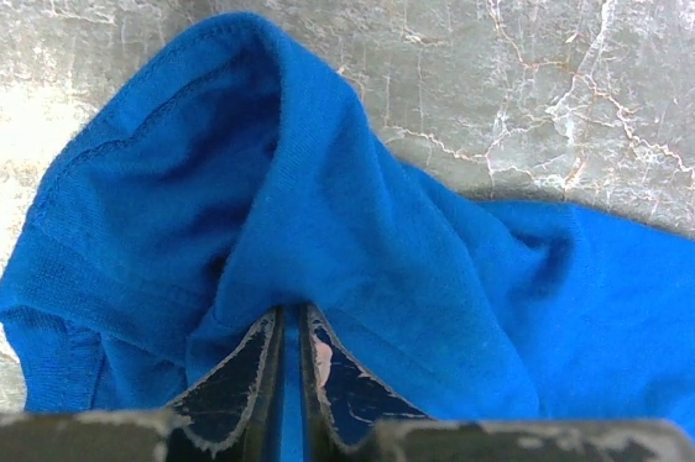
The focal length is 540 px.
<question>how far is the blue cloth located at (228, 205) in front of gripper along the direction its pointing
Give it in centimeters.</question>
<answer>1.3</answer>
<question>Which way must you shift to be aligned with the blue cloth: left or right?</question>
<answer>left</answer>
